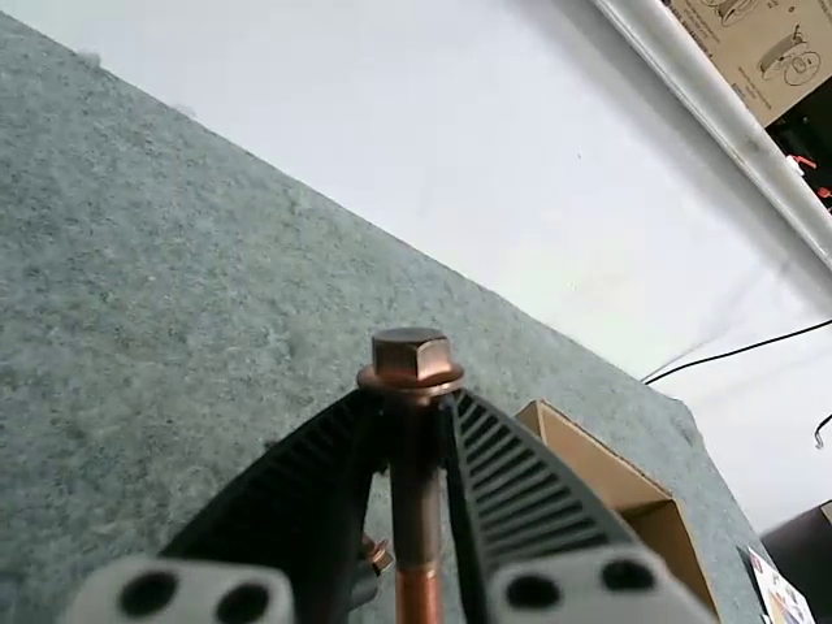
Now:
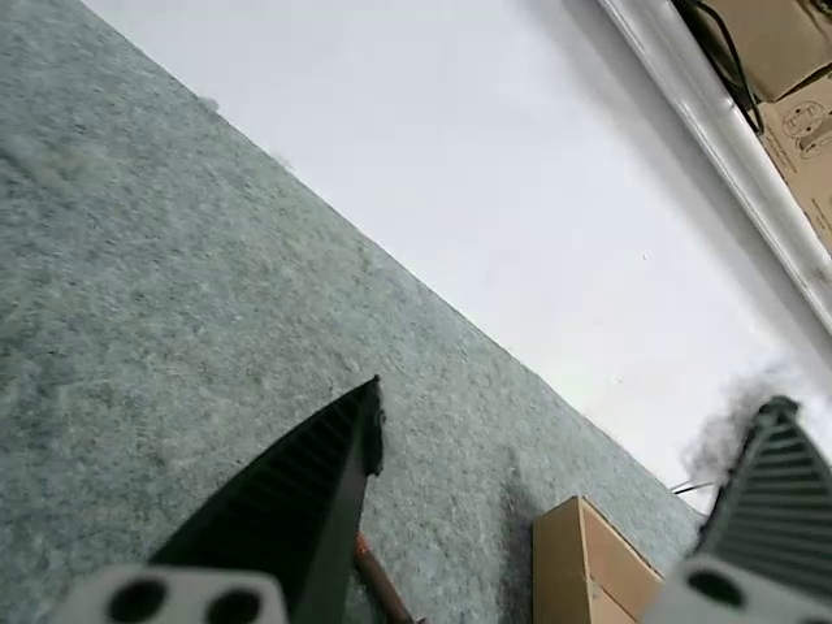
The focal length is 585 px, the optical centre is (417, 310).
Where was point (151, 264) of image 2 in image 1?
[44, 237]
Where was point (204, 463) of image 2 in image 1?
[130, 428]
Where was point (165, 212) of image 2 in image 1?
[54, 181]
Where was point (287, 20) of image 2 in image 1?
out of view
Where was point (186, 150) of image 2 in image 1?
[69, 112]
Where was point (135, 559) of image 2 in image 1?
[63, 533]
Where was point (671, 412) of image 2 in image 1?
[630, 308]
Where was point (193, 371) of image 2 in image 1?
[106, 339]
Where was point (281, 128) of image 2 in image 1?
[175, 73]
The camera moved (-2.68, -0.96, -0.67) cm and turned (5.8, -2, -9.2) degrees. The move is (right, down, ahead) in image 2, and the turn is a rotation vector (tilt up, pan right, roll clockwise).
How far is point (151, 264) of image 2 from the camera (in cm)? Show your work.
Same point in image 1: (44, 237)
Lens distortion: small
With the camera's turn undone = (44, 237) rotated by (-5.8, 2, 9.2) degrees = (87, 242)
Disparity in x = 87 - 151 = -64 px
Pixels from centre = 87 - 417 = -330 px
Depth = (focal length * move right - pixels from centre * move ahead) / disparity = (585 * (-2.68) - (-330) * (-0.67)) / (-64) = (-1567.8 - 221.1) / (-64) = -1788.9 / (-64) = 28.0 cm
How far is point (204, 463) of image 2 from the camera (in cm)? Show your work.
Same point in image 1: (130, 428)
Lens distortion: small
With the camera's turn undone = (130, 428) rotated by (-5.8, 2, 9.2) degrees = (129, 442)
Disparity in x = 129 - 204 = -75 px
Pixels from centre = 129 - 417 = -288 px
Depth = (focal length * move right - pixels from centre * move ahead) / disparity = (585 * (-2.68) - (-288) * (-0.67)) / (-75) = (-1567.8 - 192.96) / (-75) = -1760.76 / (-75) = 23.5 cm
